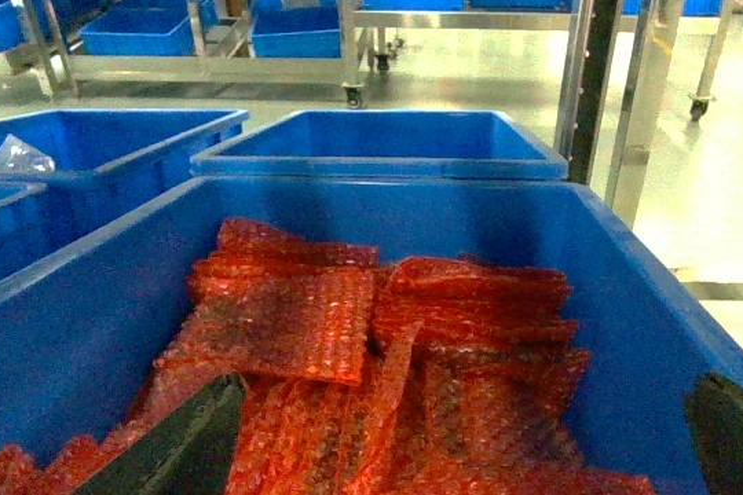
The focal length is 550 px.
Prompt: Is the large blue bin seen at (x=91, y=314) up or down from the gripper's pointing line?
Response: down

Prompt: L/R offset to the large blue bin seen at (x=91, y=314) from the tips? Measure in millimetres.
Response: left: 202 mm

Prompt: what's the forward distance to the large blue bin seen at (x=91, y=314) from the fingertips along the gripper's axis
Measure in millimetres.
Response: 190 mm

